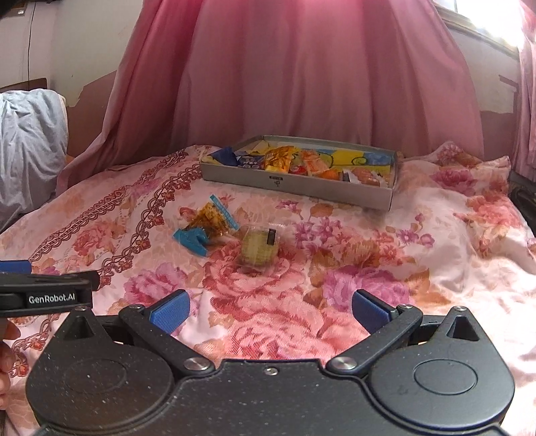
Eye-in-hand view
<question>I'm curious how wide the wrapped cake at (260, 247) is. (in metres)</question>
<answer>I'd say 0.05 m.</answer>
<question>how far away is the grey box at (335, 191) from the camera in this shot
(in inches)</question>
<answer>The camera is 14 in from the grey box at (335, 191).</answer>
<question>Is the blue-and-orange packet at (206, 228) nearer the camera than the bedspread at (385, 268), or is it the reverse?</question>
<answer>The bedspread, by the look of it.</answer>
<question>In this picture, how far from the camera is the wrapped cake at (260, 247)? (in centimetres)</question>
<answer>Depth: 33 cm.</answer>
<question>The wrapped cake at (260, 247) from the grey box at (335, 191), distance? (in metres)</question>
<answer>Best guess: 0.14 m.</answer>
